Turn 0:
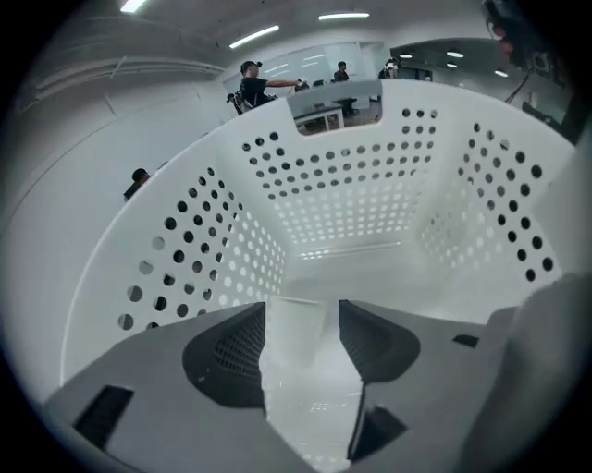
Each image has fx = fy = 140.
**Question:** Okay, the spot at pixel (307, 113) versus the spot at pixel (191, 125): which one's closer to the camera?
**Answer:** The spot at pixel (307, 113).

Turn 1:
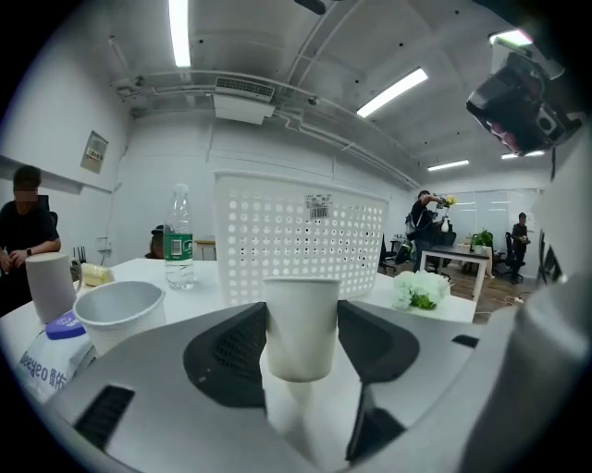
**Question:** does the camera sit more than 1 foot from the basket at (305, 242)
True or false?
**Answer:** False.

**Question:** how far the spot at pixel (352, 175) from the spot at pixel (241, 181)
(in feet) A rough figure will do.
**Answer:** Around 12 feet.

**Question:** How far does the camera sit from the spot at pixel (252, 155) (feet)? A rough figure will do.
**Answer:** Around 8 feet.

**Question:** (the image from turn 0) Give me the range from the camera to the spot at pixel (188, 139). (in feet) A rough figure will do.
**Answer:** Around 7 feet.

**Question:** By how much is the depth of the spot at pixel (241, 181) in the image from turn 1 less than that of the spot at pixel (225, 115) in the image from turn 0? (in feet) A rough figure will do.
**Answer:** 10 feet.

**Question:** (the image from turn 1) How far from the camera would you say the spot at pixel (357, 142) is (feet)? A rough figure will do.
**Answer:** Around 10 feet.

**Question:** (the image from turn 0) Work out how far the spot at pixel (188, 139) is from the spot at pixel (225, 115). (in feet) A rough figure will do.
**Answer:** Around 6 feet.

